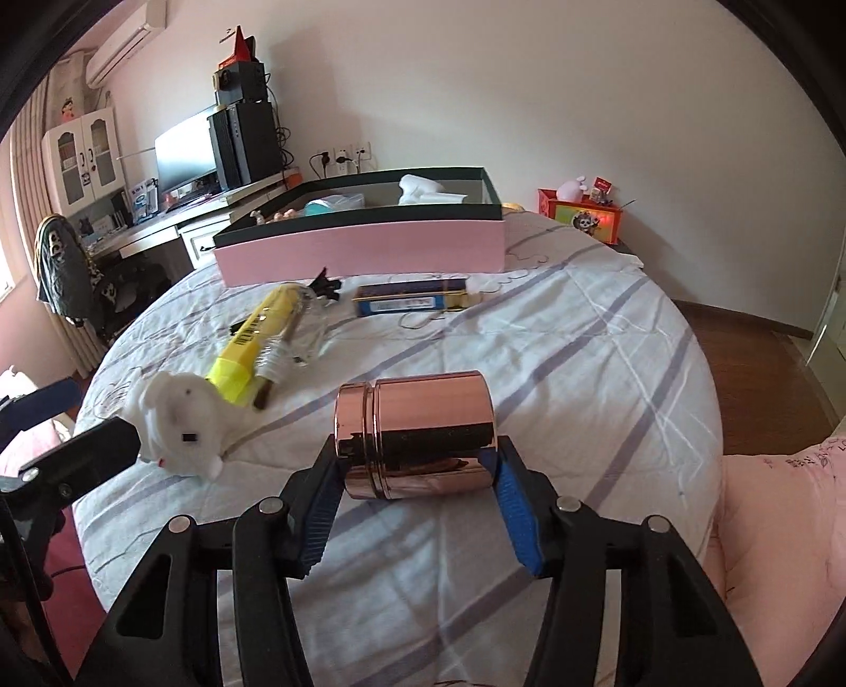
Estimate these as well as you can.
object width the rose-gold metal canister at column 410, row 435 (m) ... 0.05
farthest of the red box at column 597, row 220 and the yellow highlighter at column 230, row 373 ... red box
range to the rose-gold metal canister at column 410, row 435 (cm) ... 10
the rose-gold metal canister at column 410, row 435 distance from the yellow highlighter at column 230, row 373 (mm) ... 123
